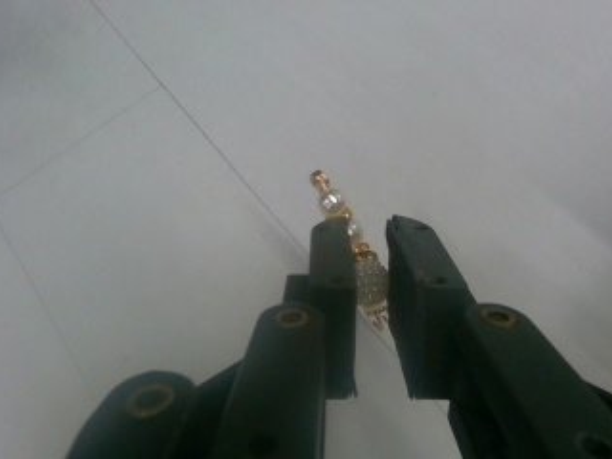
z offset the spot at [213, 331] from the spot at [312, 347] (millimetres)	93
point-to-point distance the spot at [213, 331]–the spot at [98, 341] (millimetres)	44
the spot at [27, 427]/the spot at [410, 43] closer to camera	spot at [27, 427]
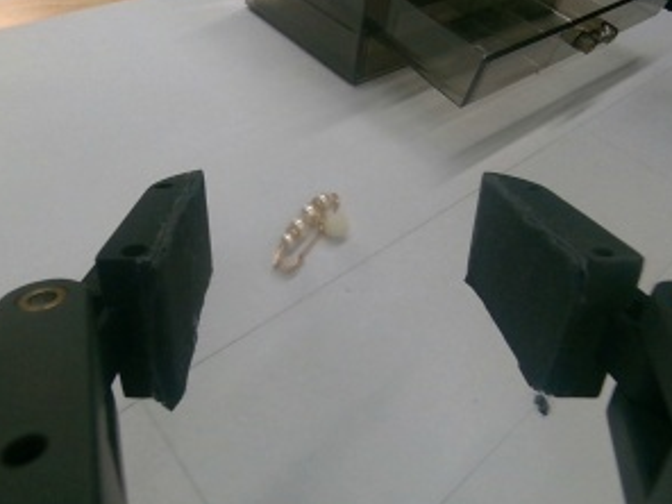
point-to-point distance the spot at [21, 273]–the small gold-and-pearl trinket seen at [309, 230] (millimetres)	128
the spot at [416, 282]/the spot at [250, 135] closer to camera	spot at [416, 282]
